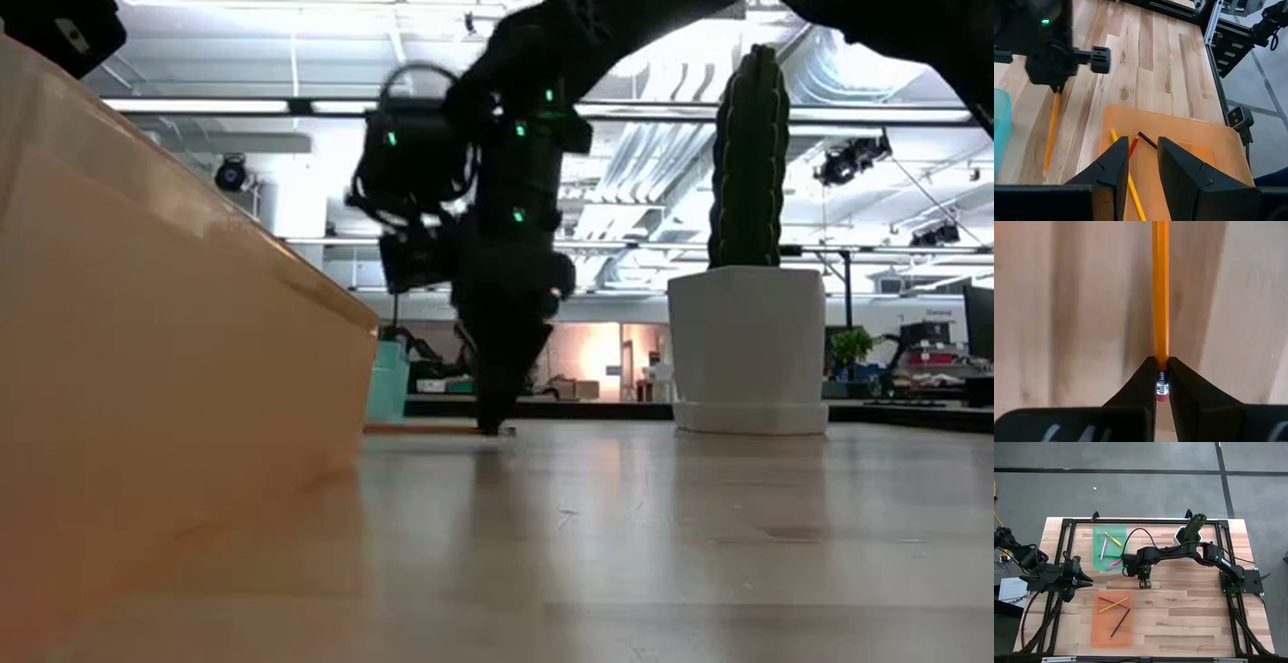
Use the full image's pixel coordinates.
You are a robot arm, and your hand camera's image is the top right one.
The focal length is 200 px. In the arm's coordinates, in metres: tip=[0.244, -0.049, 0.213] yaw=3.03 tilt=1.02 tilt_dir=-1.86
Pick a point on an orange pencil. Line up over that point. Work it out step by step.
Orange pencil: pixel (1051, 128)
Where the gripper would land: (1094, 217)
Error right in the image ≈ -0.089 m
Error up in the image ≈ 0.134 m
Image right, in the arm's axes = (cos(yaw), sin(yaw)) = (cos(3.03), sin(3.03)) = (-0.994, 0.111)
Image up, in the arm's axes = (-sin(yaw), cos(yaw)) = (-0.111, -0.994)
Move = error right × image right + error up × image up = -0.089 × (-0.994, 0.111) + 0.134 × (-0.111, -0.994) = (0.074, -0.143) m
Target = tip + move = (0.244, -0.049) + (0.074, -0.143) = (0.318, -0.192) m
Distance to move = √(0.074² + (-0.143)²) = 0.161 m
Lined up to begin with (within 0.02 m)? 0.161 ≥ 0.02, so no
